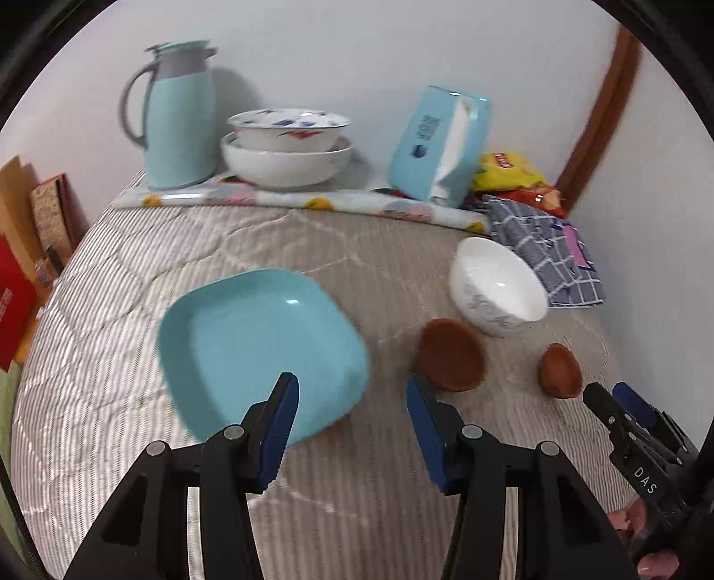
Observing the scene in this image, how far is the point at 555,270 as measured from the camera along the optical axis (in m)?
0.30

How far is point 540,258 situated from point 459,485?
364 millimetres

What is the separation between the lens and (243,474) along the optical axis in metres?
0.06

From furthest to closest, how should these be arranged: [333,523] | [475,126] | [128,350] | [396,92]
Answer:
[396,92]
[475,126]
[128,350]
[333,523]

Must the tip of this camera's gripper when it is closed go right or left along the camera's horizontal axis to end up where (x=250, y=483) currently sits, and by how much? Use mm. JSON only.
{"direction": "left", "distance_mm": 28}

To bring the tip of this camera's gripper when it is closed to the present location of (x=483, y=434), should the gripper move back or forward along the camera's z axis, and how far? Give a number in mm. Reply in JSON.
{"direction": "back", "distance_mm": 58}

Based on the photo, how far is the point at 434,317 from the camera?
11.14 inches

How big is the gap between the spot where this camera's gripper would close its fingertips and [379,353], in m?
0.12

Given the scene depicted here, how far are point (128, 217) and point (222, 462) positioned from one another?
1.318 ft

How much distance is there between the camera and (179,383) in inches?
6.15

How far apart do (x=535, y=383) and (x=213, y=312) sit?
0.34 m

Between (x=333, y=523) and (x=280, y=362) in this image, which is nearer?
(x=333, y=523)

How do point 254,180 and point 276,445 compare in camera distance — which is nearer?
point 276,445

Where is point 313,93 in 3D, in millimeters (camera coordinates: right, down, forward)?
(-69, -379, 364)

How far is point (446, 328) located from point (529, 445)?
6.05 inches

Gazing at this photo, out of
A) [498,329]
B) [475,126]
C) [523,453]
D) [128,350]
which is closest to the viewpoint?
[523,453]

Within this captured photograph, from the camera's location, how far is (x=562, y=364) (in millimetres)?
260

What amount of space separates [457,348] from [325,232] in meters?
0.20

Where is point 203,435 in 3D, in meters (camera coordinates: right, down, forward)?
(-0.094, 0.079, 0.141)

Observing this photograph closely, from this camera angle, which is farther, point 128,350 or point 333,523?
point 128,350

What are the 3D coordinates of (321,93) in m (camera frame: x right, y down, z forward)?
(-0.054, -0.378, 0.368)

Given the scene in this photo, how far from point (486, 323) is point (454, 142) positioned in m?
0.26

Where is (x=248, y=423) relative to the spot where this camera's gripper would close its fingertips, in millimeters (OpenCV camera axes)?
(-34, 3, -50)

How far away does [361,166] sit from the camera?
47.4cm

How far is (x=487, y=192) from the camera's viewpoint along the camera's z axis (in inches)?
17.69

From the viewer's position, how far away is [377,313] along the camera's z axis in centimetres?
27.1

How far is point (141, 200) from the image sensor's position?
0.934 feet
